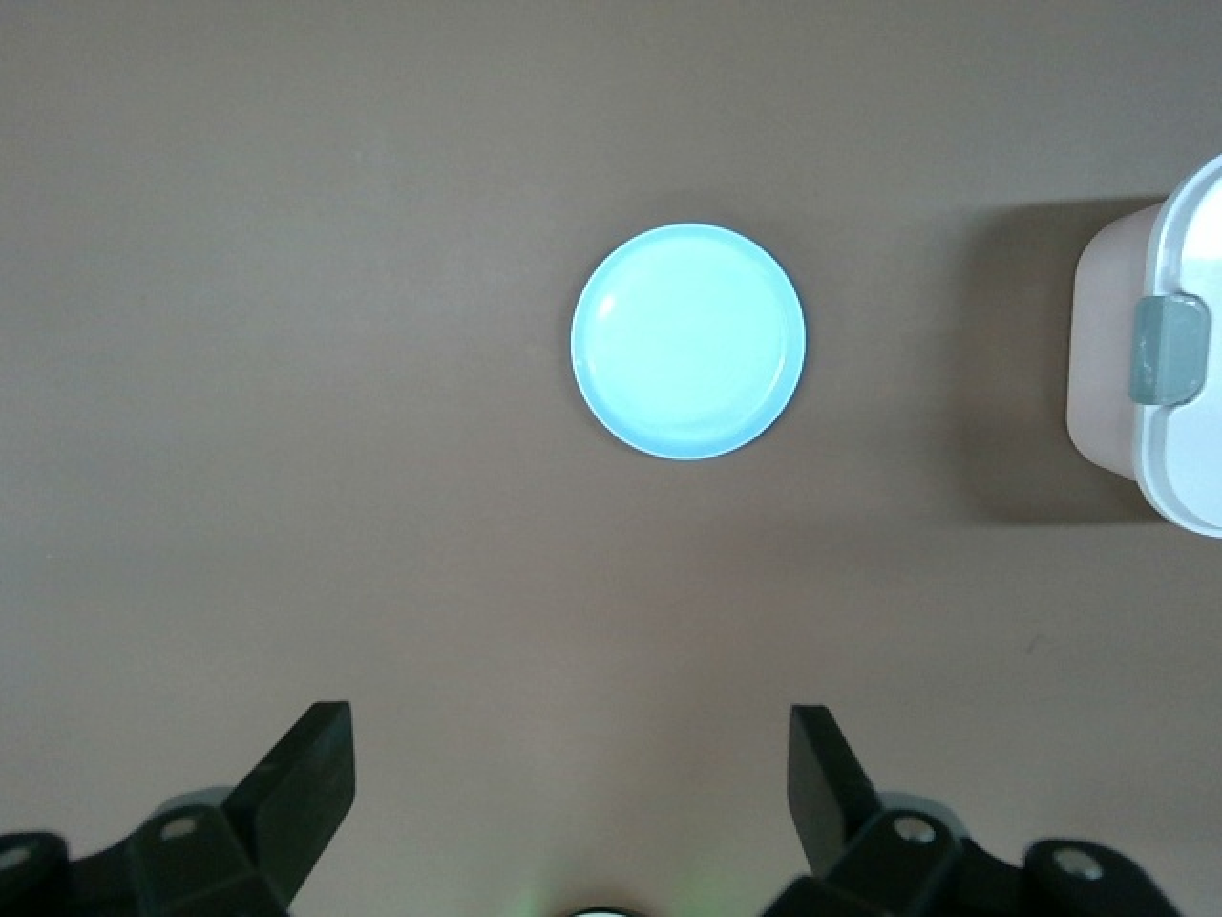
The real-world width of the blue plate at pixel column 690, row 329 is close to 185 mm.
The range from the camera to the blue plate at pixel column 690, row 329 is 596 mm.
